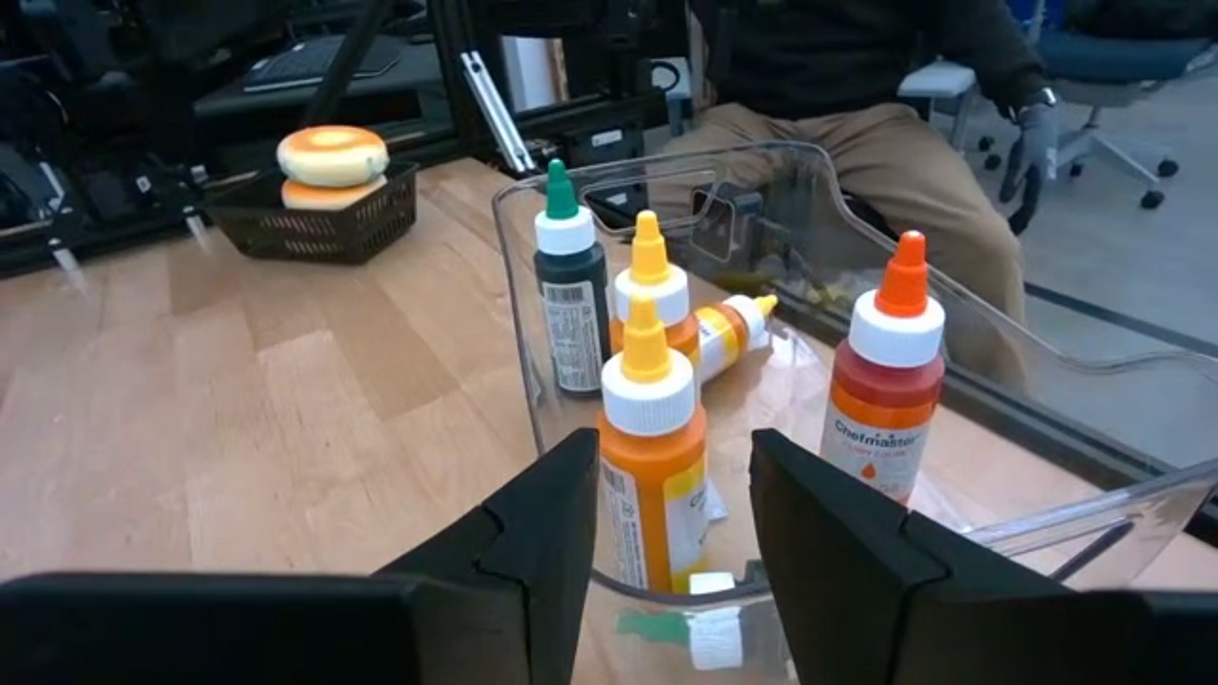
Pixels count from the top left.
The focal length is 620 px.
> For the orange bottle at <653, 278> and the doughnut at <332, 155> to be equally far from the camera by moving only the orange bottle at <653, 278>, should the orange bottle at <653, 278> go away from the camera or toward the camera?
Away from the camera.
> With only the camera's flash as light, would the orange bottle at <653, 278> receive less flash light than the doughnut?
No.
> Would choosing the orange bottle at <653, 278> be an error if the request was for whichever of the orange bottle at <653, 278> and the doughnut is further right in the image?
No.
